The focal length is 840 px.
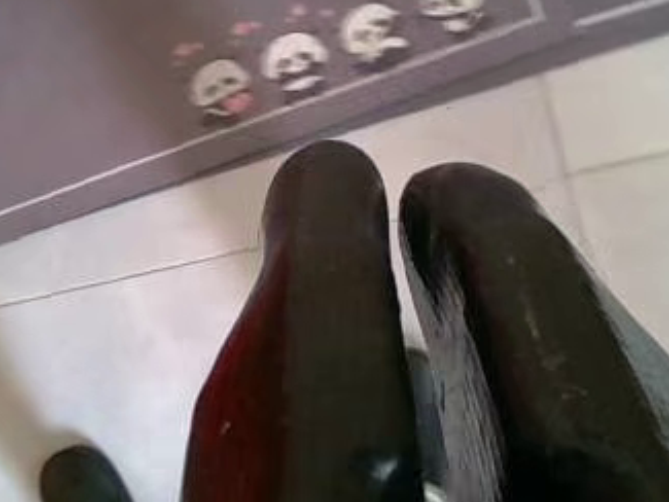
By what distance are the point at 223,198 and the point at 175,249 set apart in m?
0.057

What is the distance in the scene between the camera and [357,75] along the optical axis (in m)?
0.643

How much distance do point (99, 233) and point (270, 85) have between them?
0.185 metres

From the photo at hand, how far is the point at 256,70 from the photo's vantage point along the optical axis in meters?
0.655

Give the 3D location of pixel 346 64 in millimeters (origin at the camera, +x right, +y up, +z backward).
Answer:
(10, 147, -645)

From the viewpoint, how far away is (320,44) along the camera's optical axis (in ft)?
2.125

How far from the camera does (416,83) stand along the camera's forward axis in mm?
638

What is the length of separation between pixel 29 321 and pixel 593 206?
460 millimetres

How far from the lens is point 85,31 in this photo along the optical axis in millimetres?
677

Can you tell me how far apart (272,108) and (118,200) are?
148 mm

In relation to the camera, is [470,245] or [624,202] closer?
[470,245]

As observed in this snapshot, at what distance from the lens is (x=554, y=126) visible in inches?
24.77

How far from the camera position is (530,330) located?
6.5 centimetres

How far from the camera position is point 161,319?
66.7 centimetres

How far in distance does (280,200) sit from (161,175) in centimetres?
59.2

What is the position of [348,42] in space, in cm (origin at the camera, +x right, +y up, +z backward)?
(1.2, 16.5, -64.5)

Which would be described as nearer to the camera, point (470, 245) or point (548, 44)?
point (470, 245)

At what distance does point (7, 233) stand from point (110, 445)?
19.5cm

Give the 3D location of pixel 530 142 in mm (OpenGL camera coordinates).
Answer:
(149, 83, -631)

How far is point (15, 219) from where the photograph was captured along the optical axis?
2.255 ft

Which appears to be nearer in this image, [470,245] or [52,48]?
[470,245]
